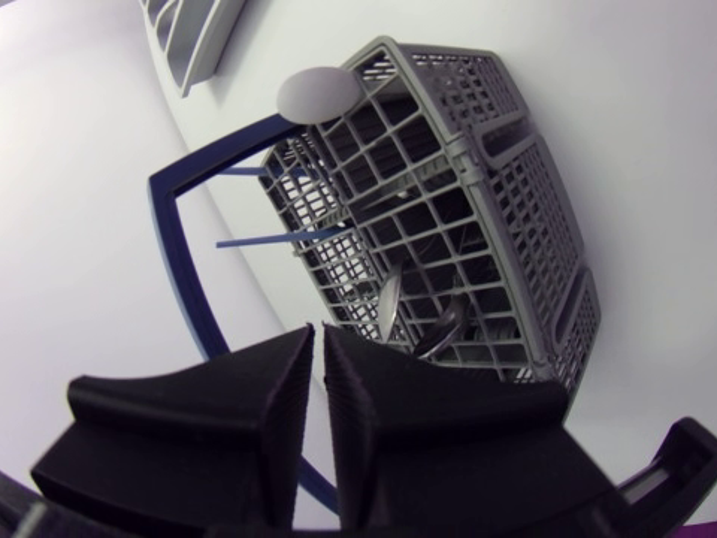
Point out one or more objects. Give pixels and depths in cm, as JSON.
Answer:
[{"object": "white spoon", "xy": [318, 91], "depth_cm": 12.1}]

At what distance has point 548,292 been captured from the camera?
148 mm

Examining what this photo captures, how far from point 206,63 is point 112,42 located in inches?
22.02

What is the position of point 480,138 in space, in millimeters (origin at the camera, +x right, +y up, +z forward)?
(54, 55, 132)

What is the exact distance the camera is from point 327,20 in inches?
9.71

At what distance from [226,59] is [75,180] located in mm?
431

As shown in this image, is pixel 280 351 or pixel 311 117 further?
pixel 311 117

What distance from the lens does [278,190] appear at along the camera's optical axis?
20.9 centimetres

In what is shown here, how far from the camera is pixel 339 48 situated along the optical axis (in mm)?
258

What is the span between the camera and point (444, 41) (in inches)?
7.69

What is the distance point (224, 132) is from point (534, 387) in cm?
54.9

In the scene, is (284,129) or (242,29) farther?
(242,29)

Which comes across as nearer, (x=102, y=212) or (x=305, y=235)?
(x=305, y=235)

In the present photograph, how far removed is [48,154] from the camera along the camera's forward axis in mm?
460

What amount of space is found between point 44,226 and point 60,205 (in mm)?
57

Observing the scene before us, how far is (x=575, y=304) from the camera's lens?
0.552 feet

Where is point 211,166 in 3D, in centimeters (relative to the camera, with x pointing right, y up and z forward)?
(-6.1, 4.3, 12.8)

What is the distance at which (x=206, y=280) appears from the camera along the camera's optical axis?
63.3 cm
